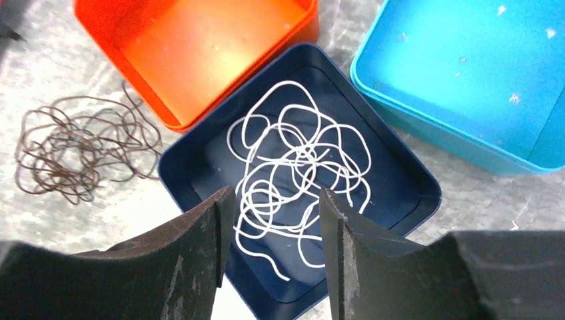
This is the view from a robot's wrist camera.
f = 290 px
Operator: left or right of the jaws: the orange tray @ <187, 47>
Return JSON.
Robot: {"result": "left"}
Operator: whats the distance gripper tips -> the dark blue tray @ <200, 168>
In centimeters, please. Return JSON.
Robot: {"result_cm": 18.3}
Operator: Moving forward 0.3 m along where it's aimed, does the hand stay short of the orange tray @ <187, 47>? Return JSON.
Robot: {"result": false}
